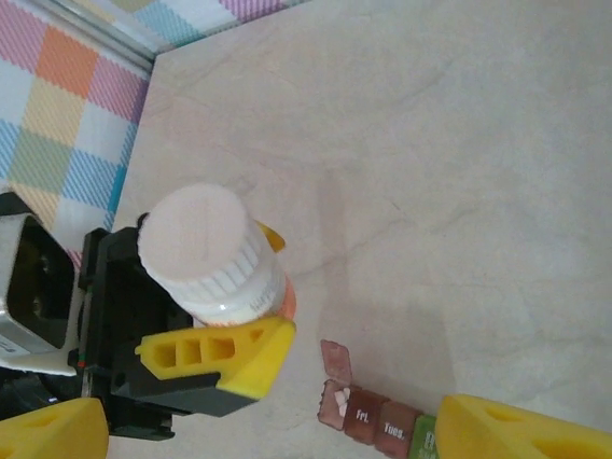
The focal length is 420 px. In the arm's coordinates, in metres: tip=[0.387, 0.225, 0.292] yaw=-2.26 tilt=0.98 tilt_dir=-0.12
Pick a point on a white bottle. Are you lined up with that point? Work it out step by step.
White bottle: pixel (209, 252)
Spot straight below the gripper: (516, 403)
Offset right in the image ≈ -0.035 m
Offset up in the image ≈ 0.050 m
Image right, in the arm's axes = (cos(yaw), sin(yaw)) = (cos(-2.26), sin(-2.26)) = (-0.636, -0.772)
Image up, in the arm's axes = (-sin(yaw), cos(yaw)) = (0.772, -0.636)
Move = offset right * image right + offset up * image up = -0.035 * (-0.636, -0.772) + 0.050 * (0.772, -0.636) = (0.061, -0.005) m
New position = tip + move = (0.387, 0.225) + (0.061, -0.005) = (0.448, 0.220) m
Distance to move = sqrt(0.061^2 + (-0.005)^2) = 0.061 m
Lined up (within 0.02 m)? 0.061 >= 0.02, so no
